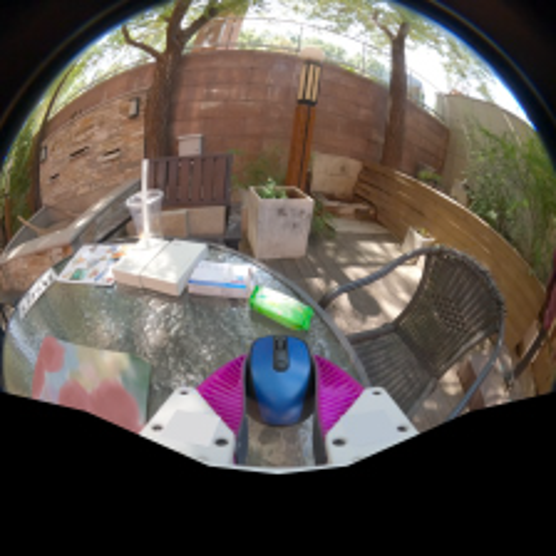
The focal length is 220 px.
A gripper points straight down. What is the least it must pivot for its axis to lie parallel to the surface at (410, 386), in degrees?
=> 85 degrees
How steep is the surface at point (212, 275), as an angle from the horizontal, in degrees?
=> 3 degrees
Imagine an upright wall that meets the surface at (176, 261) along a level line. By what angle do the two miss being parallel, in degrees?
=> 88 degrees
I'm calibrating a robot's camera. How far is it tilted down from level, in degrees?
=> 39 degrees
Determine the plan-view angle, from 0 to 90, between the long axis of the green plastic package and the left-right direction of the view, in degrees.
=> 23 degrees
